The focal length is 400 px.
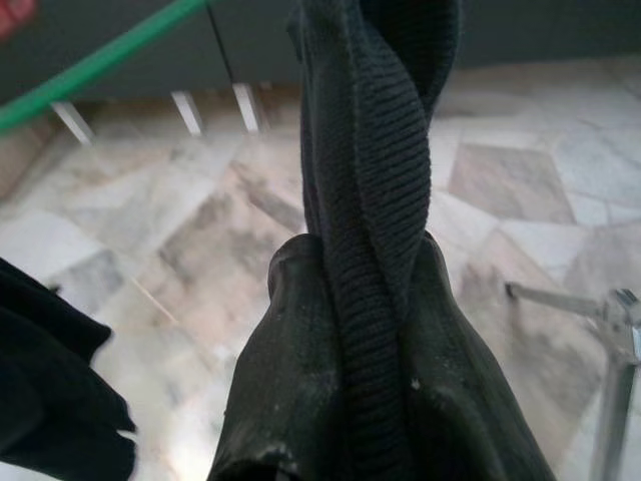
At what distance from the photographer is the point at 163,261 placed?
0.963 meters

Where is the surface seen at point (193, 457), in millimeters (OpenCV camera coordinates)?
(-224, 375, 699)

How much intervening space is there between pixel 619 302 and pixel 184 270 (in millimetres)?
821

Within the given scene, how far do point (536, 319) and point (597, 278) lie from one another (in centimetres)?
16.6

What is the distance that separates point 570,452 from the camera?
628 mm

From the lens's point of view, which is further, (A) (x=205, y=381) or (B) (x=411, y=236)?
(A) (x=205, y=381)

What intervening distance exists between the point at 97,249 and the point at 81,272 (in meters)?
0.069

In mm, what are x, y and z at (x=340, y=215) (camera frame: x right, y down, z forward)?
(3, -5, 65)

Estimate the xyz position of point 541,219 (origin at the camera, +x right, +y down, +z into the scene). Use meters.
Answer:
(0.497, -0.055, 0.897)

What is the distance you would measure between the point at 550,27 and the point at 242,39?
26.20 inches

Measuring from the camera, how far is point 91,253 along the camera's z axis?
1017 mm

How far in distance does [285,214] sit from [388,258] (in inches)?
37.34

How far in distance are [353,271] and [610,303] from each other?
48.6 centimetres

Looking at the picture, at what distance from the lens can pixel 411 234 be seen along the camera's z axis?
6.4 centimetres

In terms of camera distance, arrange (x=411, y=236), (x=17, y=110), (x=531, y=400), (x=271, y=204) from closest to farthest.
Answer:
(x=411, y=236)
(x=17, y=110)
(x=531, y=400)
(x=271, y=204)

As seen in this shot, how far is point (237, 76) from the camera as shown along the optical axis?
3.193ft

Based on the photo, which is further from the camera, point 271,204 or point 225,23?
point 271,204

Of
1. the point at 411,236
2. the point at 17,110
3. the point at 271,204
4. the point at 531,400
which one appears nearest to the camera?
the point at 411,236

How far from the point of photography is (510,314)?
779 millimetres

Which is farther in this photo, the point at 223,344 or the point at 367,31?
the point at 223,344

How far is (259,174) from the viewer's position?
1.103 meters

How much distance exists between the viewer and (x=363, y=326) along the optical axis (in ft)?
0.200

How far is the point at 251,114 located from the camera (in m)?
1.166
